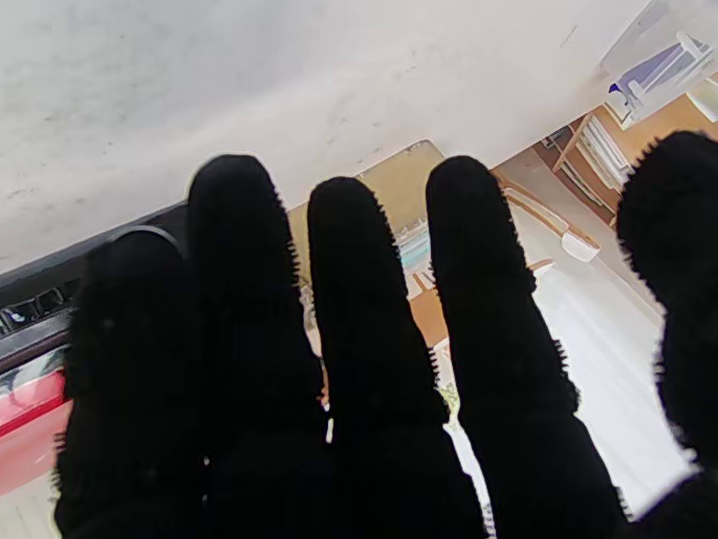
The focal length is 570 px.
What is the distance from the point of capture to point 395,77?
300mm

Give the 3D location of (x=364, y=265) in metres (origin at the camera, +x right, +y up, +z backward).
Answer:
(0.002, 0.001, -0.122)

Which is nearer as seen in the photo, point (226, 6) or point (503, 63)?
point (226, 6)

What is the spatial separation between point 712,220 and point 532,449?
0.059 metres

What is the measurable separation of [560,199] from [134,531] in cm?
74.8

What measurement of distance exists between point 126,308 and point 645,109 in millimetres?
540

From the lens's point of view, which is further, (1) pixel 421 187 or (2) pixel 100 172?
(1) pixel 421 187

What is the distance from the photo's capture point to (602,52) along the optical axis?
1.642 feet

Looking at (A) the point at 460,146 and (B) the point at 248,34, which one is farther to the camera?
(A) the point at 460,146

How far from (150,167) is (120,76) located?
60 millimetres

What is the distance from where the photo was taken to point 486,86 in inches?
15.64

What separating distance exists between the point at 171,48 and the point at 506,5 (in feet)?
0.629

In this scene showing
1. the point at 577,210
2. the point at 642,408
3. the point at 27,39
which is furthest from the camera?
the point at 577,210

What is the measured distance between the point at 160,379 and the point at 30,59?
0.117m

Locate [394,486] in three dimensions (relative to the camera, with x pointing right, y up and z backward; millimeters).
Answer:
(6, -36, -98)

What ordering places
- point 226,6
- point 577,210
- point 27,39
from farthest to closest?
1. point 577,210
2. point 226,6
3. point 27,39

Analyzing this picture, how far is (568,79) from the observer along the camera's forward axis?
50.1 cm

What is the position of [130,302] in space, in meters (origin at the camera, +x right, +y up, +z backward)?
(-0.036, -0.005, -0.101)

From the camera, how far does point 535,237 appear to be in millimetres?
709

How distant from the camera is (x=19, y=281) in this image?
0.840 feet

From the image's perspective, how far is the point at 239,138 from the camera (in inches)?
10.44

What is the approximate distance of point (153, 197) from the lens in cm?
26.8

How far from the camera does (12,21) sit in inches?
6.05
